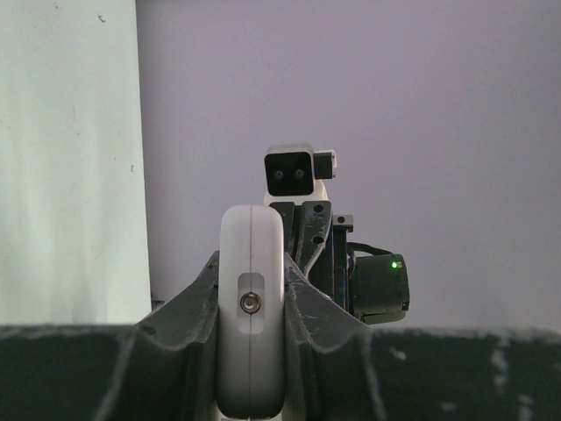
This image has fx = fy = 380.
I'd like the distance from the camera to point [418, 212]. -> about 33.1 inches
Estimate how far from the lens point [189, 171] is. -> about 34.1 inches
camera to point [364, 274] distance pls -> about 14.2 inches
